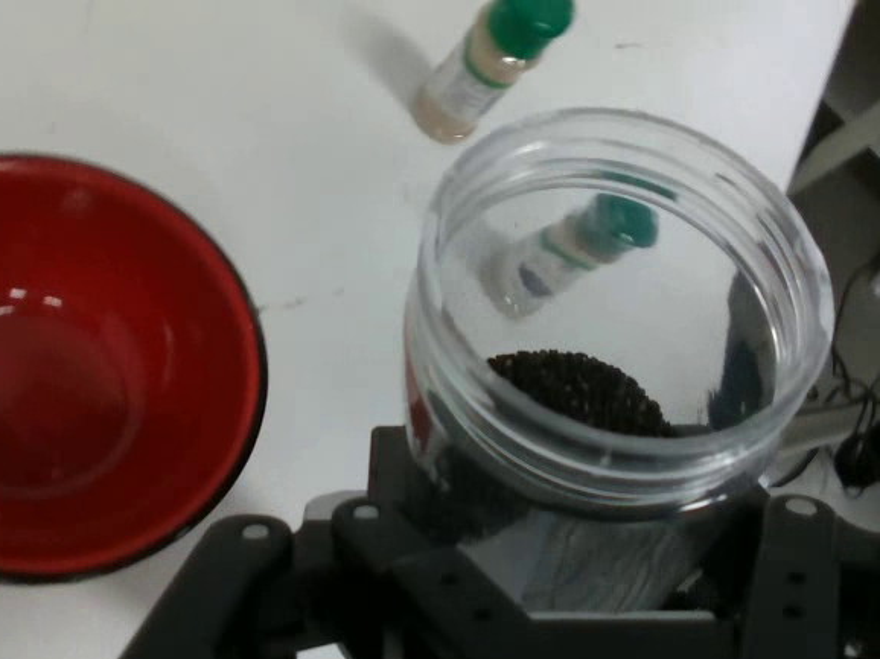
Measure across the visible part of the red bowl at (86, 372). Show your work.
Real size: about 14.9 cm
Opposite edges: (86, 165), (86, 573)
Size in pixels = 573 - 165 = 408 px
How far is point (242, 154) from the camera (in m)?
0.44
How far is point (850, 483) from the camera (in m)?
0.76
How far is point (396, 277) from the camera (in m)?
0.46
